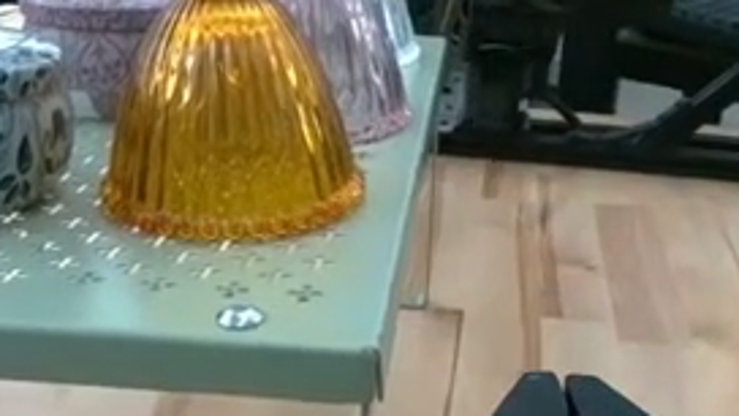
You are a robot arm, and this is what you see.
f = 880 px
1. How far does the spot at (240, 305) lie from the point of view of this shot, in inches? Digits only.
7.7
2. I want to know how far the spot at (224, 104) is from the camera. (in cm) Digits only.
22.9
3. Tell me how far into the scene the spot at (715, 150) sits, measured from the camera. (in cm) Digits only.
69.7
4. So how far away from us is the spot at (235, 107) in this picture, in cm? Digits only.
22.9
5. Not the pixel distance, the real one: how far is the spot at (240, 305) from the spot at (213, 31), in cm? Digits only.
7.9
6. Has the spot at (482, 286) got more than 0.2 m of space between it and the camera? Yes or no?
Yes
